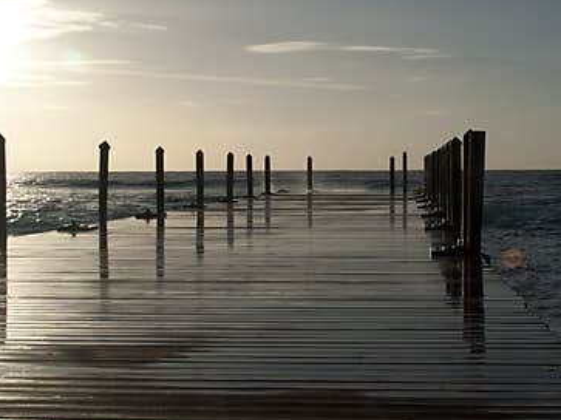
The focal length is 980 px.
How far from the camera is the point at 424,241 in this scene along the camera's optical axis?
1426cm

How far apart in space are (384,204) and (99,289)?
1849cm

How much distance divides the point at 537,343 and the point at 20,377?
313cm

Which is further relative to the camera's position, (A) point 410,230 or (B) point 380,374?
(A) point 410,230

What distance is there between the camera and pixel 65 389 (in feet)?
16.5

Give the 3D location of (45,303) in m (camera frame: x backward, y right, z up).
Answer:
(-8.24, -1.94, -0.78)

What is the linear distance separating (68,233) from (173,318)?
895 centimetres

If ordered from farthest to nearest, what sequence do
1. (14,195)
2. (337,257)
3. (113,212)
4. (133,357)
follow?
(14,195) > (113,212) > (337,257) > (133,357)

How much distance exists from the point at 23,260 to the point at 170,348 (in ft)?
20.2

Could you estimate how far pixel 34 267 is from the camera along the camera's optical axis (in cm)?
1105

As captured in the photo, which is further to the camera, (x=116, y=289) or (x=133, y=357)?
(x=116, y=289)

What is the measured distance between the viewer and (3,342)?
639 cm

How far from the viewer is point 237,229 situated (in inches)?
680

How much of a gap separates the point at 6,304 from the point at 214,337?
2.30m

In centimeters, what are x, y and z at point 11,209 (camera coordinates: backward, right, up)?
(-4717, -1263, 0)

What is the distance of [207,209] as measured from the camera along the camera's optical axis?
24409 millimetres

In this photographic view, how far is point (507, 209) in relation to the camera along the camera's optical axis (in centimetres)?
4852

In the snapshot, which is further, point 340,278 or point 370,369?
point 340,278

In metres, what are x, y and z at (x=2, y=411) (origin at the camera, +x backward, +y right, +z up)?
(-4.61, -1.28, -0.94)

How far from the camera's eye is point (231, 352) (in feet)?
19.9

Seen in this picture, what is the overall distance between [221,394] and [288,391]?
1.11 ft

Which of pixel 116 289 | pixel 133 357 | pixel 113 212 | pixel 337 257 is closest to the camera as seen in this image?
pixel 133 357

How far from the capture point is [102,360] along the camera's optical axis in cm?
580
